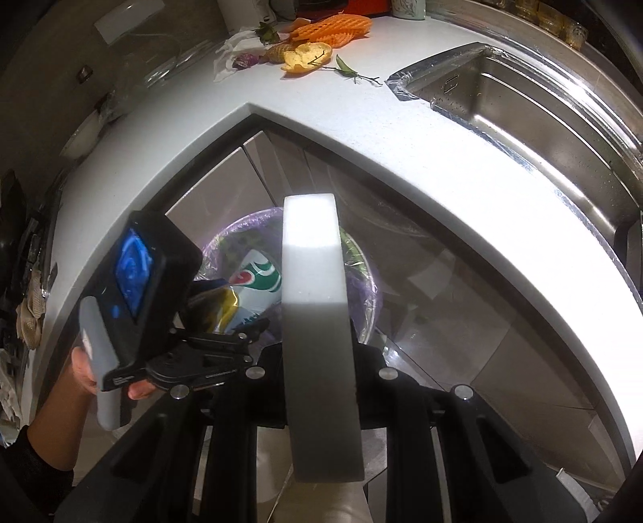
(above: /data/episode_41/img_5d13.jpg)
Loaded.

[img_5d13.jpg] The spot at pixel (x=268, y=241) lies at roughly 14.9 inches from the camera.
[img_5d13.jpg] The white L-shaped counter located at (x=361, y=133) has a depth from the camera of 7.1 inches.
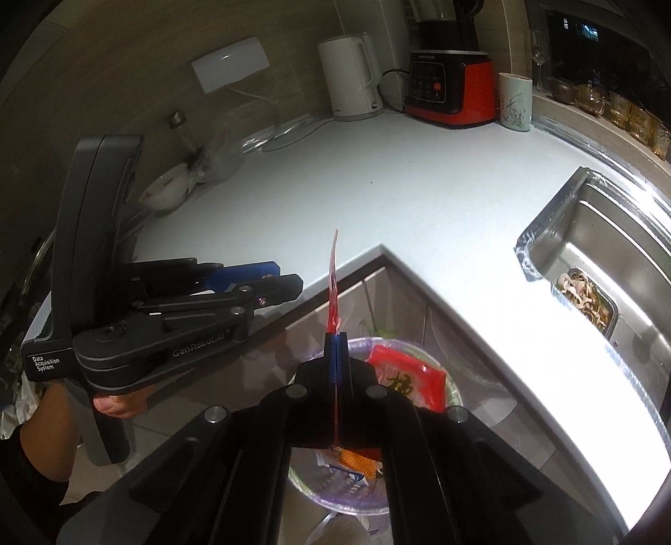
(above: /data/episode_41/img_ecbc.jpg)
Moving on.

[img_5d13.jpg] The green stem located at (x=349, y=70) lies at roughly 8.5 inches from the camera.
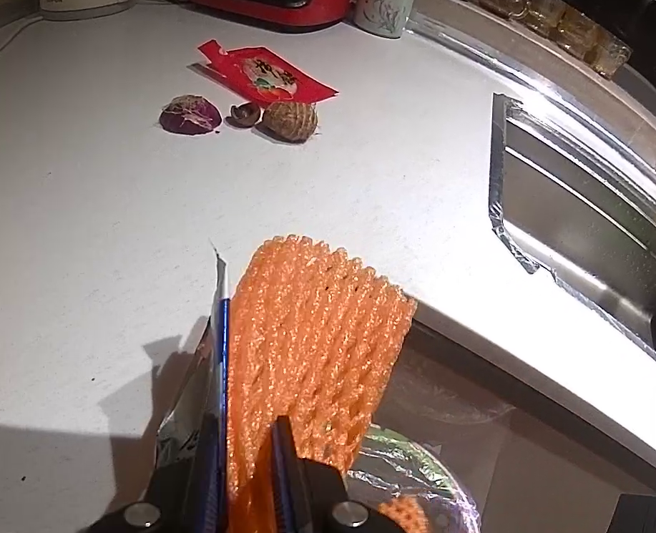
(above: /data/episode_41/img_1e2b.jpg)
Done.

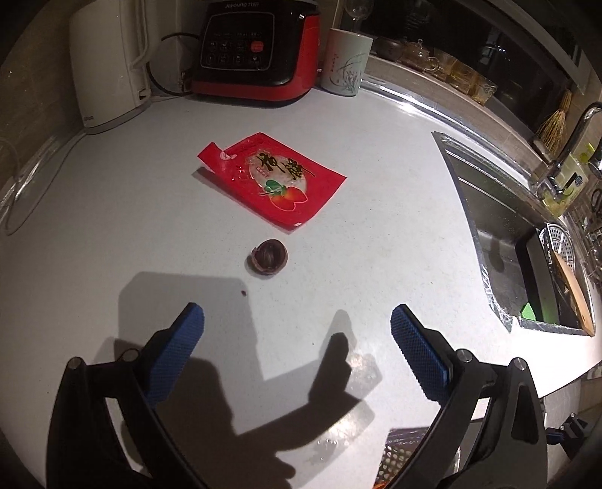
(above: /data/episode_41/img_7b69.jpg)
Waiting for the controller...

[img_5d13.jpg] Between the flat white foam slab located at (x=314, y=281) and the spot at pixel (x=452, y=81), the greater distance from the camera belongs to the spot at pixel (x=452, y=81).
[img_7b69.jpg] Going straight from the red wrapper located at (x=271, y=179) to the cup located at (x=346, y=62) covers 12.4 inches.
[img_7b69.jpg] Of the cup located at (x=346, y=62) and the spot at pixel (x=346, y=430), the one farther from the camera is the cup located at (x=346, y=62).
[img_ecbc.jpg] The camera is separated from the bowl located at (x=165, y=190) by 18.9 inches.
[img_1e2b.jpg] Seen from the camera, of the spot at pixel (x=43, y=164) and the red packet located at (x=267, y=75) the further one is the red packet located at (x=267, y=75).
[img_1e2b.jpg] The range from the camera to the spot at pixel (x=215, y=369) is 4.3 inches.
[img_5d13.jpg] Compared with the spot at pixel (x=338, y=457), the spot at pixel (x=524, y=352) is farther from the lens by 4.4 inches.
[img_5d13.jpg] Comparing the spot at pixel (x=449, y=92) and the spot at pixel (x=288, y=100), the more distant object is the spot at pixel (x=449, y=92).
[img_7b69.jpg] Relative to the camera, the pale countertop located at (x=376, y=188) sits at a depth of 9.1 inches.
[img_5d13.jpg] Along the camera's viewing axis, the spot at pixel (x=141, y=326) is 4.4 inches out.
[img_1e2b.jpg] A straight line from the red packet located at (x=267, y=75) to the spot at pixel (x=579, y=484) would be 19.6 inches long.
